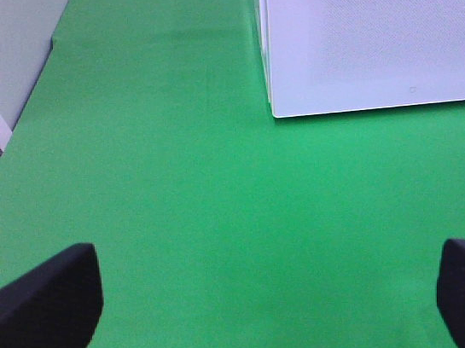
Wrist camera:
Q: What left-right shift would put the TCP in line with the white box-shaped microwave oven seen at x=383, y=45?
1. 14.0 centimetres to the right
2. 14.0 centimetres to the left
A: 1. 14.0 centimetres to the right
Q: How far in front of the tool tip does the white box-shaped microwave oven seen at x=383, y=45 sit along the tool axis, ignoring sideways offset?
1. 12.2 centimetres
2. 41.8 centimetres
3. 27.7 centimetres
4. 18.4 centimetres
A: 2. 41.8 centimetres
